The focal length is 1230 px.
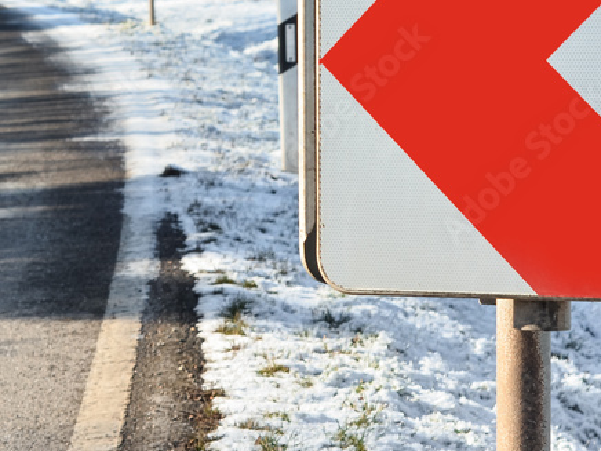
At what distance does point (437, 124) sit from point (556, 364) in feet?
12.5

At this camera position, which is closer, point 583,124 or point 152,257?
point 583,124

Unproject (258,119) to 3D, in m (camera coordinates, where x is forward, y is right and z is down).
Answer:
(9.30, -0.32, -0.80)

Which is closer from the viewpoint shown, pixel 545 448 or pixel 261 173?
pixel 545 448

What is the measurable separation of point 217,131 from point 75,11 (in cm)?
943

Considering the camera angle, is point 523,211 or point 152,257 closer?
point 523,211

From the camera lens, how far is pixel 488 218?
5.45ft

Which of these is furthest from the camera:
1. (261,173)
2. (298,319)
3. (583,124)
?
(261,173)

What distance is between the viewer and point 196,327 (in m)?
4.67

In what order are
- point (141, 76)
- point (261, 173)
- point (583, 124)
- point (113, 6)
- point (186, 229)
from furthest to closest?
point (113, 6), point (141, 76), point (261, 173), point (186, 229), point (583, 124)

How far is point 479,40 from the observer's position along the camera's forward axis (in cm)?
163

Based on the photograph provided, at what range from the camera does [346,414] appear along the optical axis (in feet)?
12.8

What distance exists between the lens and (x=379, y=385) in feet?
13.7

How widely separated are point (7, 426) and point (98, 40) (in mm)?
10397

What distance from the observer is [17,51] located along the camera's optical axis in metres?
12.8

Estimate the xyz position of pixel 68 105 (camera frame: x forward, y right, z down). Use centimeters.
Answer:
(965, -184, -95)

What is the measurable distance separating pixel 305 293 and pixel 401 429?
1.38 metres

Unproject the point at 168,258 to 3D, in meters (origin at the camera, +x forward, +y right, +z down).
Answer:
(5.59, -0.60, 0.15)

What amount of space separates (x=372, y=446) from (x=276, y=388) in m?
0.49

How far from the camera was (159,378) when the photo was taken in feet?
13.7

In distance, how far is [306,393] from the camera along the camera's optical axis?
13.3 feet

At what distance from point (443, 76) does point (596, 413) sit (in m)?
3.44

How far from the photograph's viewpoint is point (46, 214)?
6.43 m
